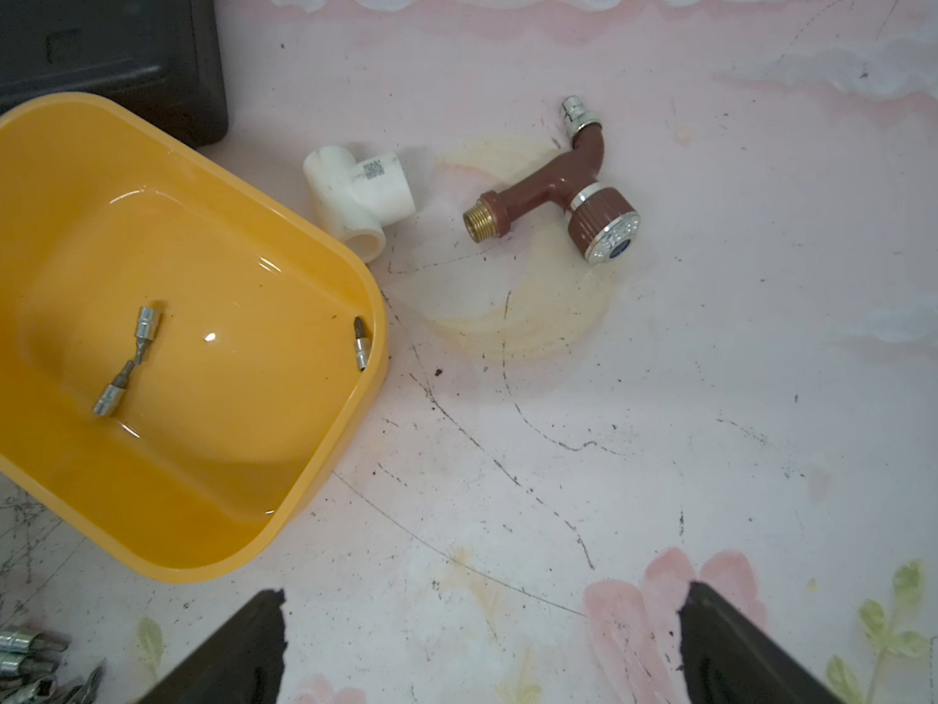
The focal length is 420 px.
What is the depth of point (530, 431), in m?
0.26
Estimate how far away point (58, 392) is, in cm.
25.5
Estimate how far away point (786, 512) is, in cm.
25.0
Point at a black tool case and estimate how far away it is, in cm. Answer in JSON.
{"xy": [167, 82], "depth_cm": 24.2}
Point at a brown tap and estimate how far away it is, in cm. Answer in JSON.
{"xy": [603, 218], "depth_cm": 24.5}
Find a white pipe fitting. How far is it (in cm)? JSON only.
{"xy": [360, 194], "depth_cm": 24.9}
